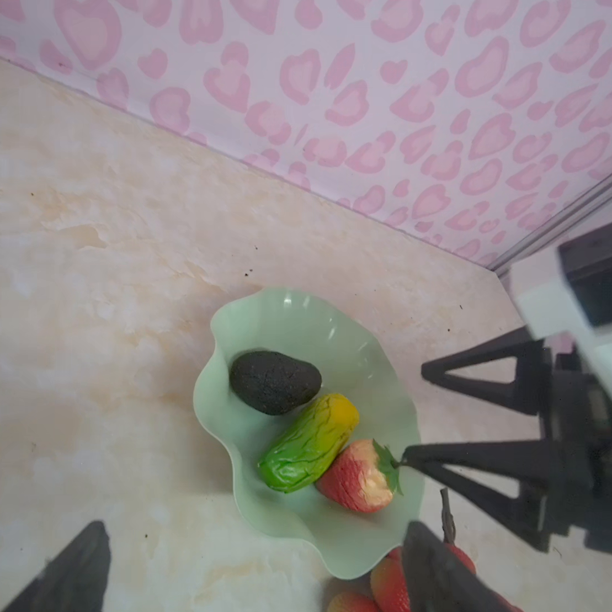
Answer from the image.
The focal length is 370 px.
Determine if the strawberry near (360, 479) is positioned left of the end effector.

no

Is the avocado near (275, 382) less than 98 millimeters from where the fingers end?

no

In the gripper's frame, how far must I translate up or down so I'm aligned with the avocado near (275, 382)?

The up/down move of the end effector in its own frame that lines it up with the avocado near (275, 382) is 94 millimeters down.

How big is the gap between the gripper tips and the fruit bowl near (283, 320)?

Straight-line range from the fingertips to the fruit bowl near (283, 320): 279 millimeters.

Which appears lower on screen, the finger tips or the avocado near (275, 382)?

The finger tips are lower in the frame.

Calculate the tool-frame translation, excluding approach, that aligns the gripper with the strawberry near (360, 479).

The sideways and vertical offset from the gripper's axis to the strawberry near (360, 479) is 87 millimeters right and 141 millimeters down.

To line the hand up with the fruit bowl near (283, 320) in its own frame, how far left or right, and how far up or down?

The alignment correction needed for the fruit bowl near (283, 320) in the gripper frame is 33 millimeters right and 68 millimeters down.

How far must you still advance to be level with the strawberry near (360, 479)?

Along where the gripper points, the separation between its tips and the strawberry near (360, 479) is 150 millimeters.

